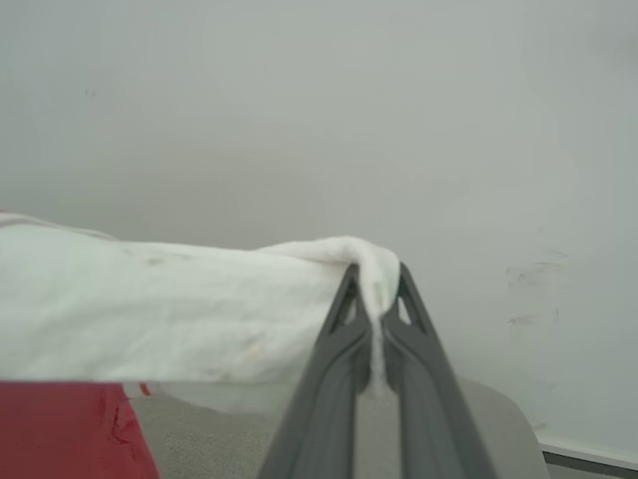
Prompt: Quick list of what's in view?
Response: Gripper fingers, white cloth, red fabric, grey rounded surface, scuffed wall

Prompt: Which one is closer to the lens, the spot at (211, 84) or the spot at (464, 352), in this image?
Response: The spot at (211, 84)

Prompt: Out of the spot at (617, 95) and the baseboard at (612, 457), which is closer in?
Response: The spot at (617, 95)

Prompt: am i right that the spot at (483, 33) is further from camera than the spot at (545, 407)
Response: No

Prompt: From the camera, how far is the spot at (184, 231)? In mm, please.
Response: 719 millimetres

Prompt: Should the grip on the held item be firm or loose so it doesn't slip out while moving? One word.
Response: Firm

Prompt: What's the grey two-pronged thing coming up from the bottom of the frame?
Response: It's the gripper, with its two fingers closed together.

